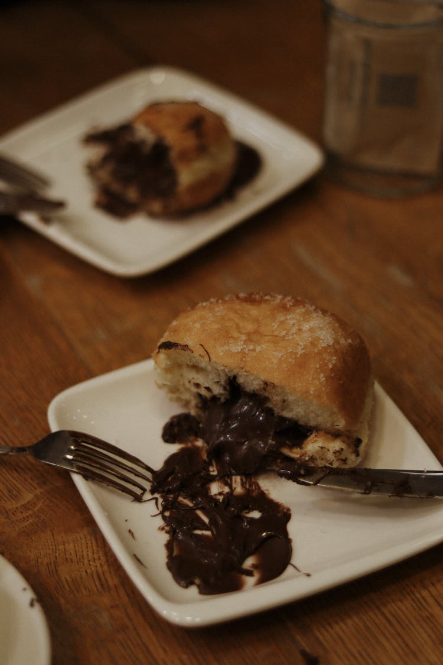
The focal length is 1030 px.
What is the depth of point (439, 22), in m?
0.48
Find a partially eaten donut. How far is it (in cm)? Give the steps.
Position in the image: (267, 383)
Endpoints: (155, 351), (368, 411)
Size in the image = sqrt((368 - 155)**2 + (411 - 351)**2) = 221 px
Real size ~ 8.3 cm
Distance from the camera = focal length * real size / size in the image = 1030 * 8.3 / 221 = 38.7 cm
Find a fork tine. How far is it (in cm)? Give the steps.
Position in the image: (110, 450)
Endpoints: (69, 432), (153, 472)
Size in the image = sqrt((153 - 69)**2 + (472 - 432)**2) = 93 px
Real size ~ 3.5 cm
Distance from the camera = focal length * real size / size in the image = 1030 * 3.5 / 93 = 38.8 cm
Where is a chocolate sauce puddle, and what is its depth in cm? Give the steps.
Position in the image: (218, 524)
Endpoints: (165, 461), (267, 580)
Size in the image = sqrt((267 - 165)**2 + (580 - 461)**2) = 157 px
Real size ~ 5.6 cm
Distance from the camera = focal length * real size / size in the image = 1030 * 5.6 / 157 = 36.7 cm
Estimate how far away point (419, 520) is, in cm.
36.7
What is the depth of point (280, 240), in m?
0.52
